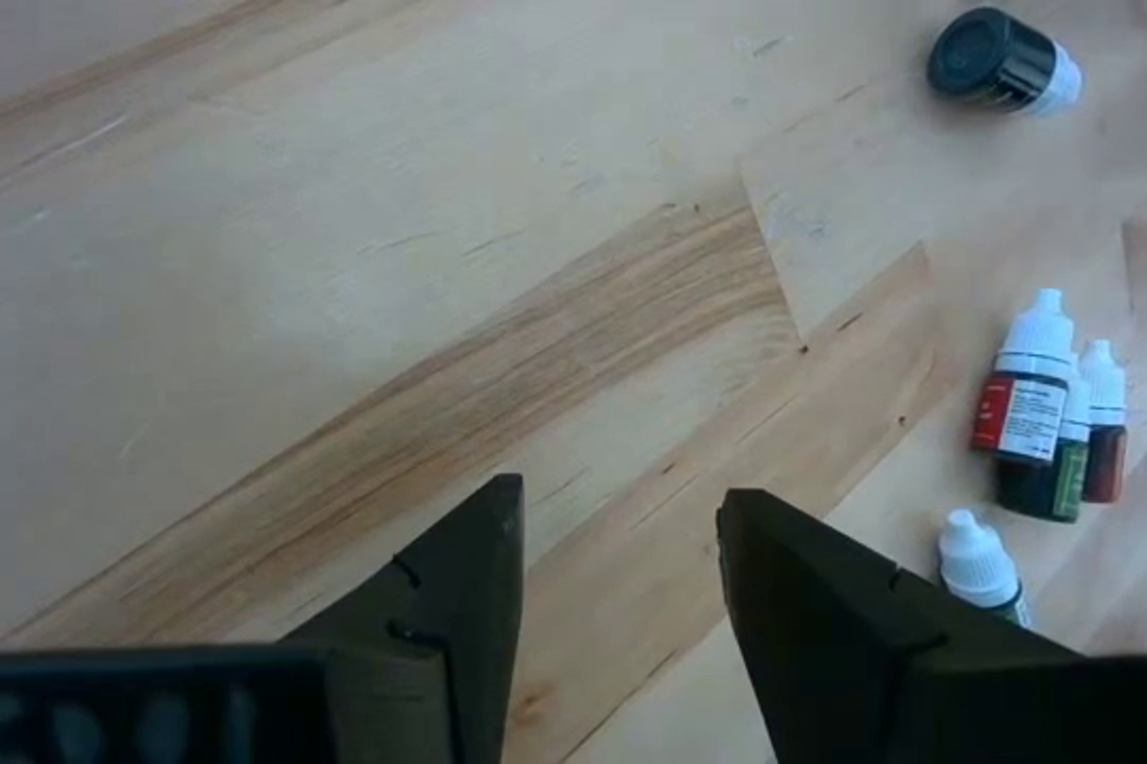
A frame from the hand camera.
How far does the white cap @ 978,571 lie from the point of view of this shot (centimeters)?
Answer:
~17.9 cm
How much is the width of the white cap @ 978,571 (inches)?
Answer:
~0.7 in
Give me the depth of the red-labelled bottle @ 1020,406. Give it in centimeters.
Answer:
~18.0 cm
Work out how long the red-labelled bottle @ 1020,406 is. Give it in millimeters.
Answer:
~48 mm
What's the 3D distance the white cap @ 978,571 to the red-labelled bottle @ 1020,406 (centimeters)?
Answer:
~4.5 cm
